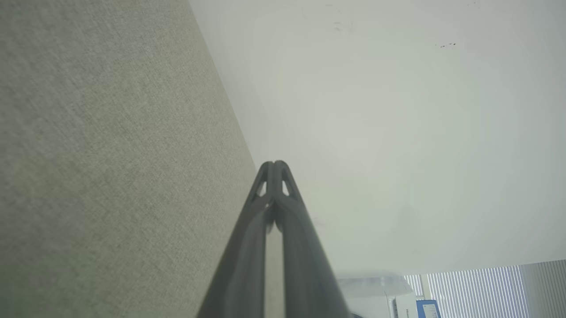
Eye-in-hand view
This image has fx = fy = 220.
[request] Tell me how far it is between the surface at column 254, row 15 and the surface at column 378, row 38.
A. 115.3 cm
B. 58.6 cm
C. 29.8 cm
[reply] C.
[request] Which is farther from the spot the photo was taken from, the surface at column 59, row 22 or the surface at column 196, row 261?
A. the surface at column 59, row 22
B. the surface at column 196, row 261
[reply] B.
[request] The surface at column 237, row 189 and the surface at column 378, row 38: which is further from the camera?
A. the surface at column 237, row 189
B. the surface at column 378, row 38
[reply] B.
